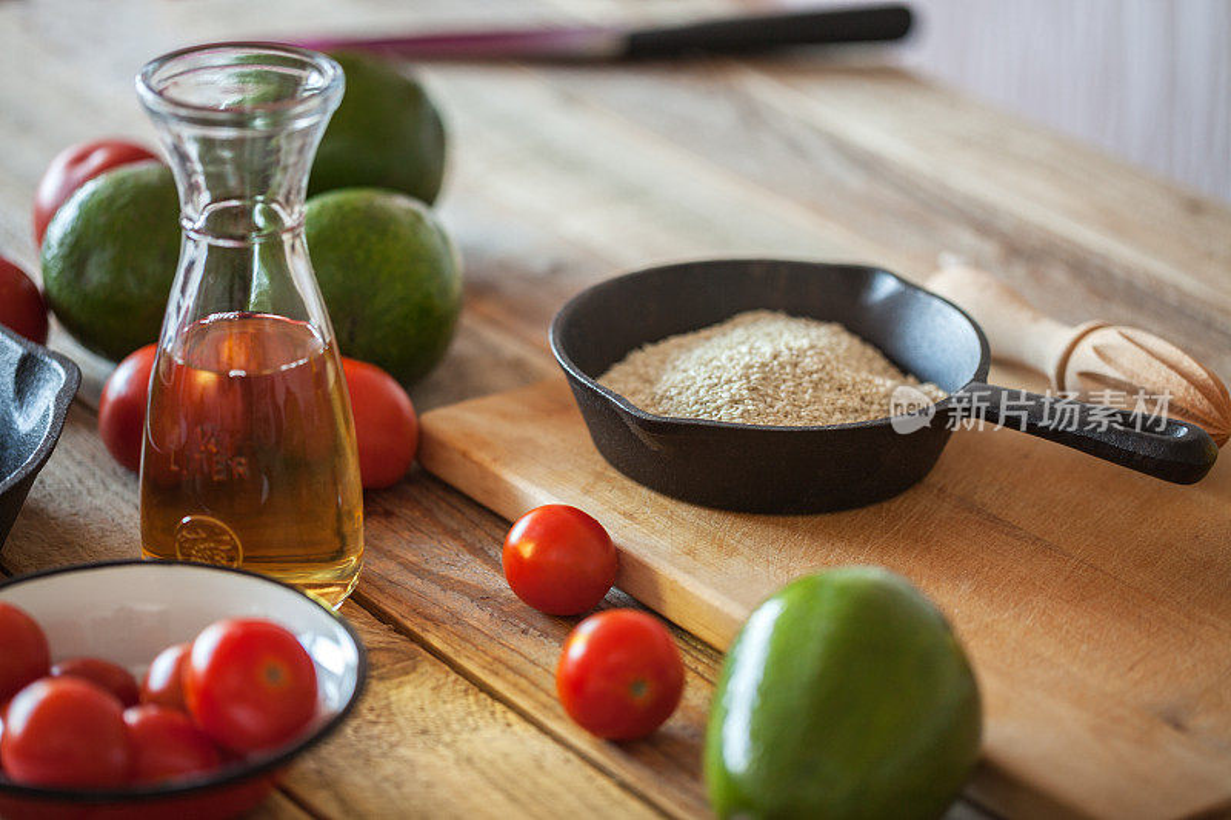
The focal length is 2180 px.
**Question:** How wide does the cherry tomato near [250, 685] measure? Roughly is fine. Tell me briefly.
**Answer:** About 3 cm across.

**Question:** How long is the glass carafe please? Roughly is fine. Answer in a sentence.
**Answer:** My estimate is 14 cm.

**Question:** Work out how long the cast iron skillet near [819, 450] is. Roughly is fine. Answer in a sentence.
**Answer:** It's 20 cm long.

